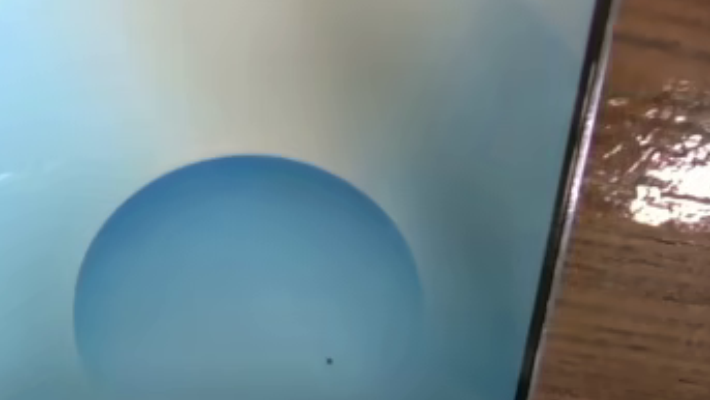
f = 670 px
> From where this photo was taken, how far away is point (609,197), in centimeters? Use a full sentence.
Point (609,197) has a depth from the camera of 9.0 centimeters.
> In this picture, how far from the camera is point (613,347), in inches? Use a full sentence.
The camera sees point (613,347) at a depth of 3.8 inches.
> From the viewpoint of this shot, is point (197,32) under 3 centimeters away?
No
